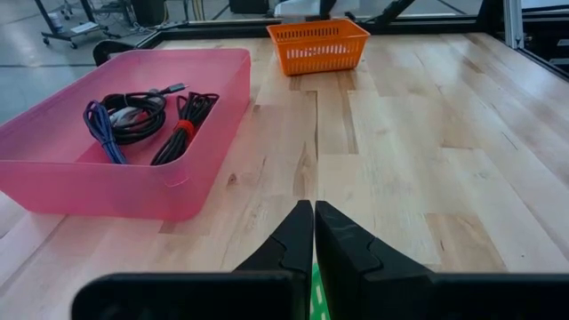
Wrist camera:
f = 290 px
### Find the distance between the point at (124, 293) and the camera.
Around 3.3 centimeters

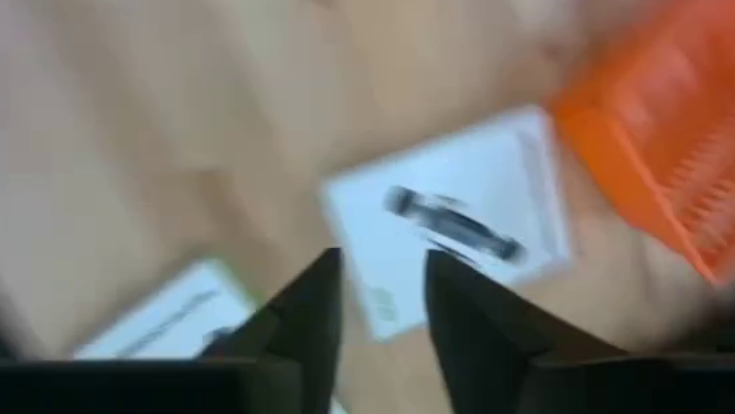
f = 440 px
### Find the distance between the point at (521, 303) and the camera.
Around 7.7 centimeters

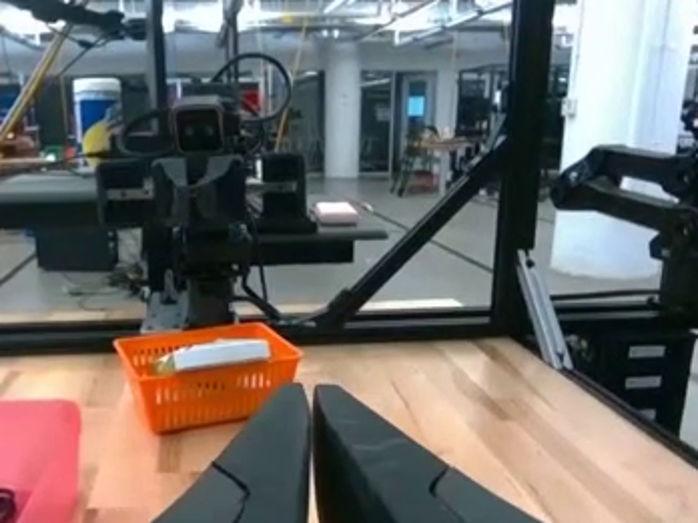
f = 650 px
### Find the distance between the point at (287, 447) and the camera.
Around 7.8 centimeters

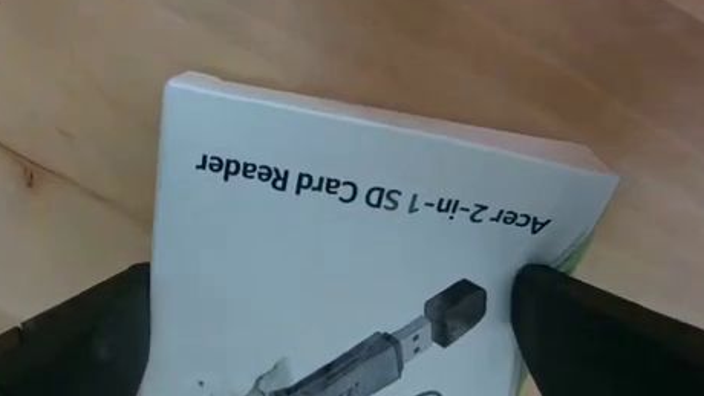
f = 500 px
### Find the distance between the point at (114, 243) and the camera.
Around 11.5 centimeters

